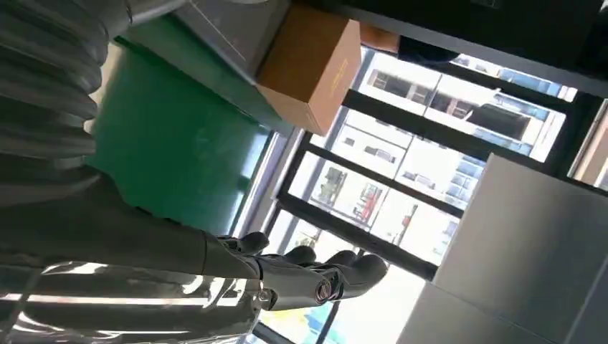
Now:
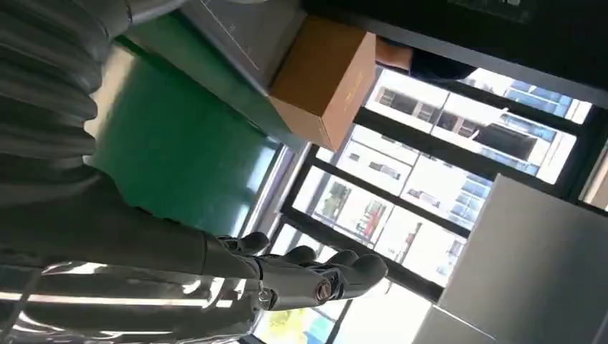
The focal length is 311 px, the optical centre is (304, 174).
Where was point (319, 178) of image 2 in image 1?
[314, 164]
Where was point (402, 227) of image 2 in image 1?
[398, 210]
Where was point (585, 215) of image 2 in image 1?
[574, 191]
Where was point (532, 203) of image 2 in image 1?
[524, 182]
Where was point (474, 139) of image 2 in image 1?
[467, 120]
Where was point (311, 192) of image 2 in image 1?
[307, 178]
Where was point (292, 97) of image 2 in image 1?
[280, 85]
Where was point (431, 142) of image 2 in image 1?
[425, 124]
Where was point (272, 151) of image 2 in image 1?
[264, 138]
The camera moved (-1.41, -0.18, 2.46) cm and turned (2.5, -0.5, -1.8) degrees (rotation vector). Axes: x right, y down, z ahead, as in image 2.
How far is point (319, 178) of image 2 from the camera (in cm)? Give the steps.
Match in image 1: (314, 164)
Lens distortion: small
Without the rotation = (314, 164) rotated by (-2.5, 0.5, 1.8) degrees = (317, 178)
Disparity in x = 317 - 319 = -2 px, too small to triangulate
Depth by eye: about 286.5 cm
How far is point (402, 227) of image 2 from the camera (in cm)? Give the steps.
Match in image 1: (398, 210)
Lens distortion: small
Without the rotation = (398, 210) rotated by (-2.5, 0.5, 1.8) degrees = (400, 227)
Disparity in x = 400 - 402 = -2 px, too small to triangulate
Depth by eye: about 268.4 cm
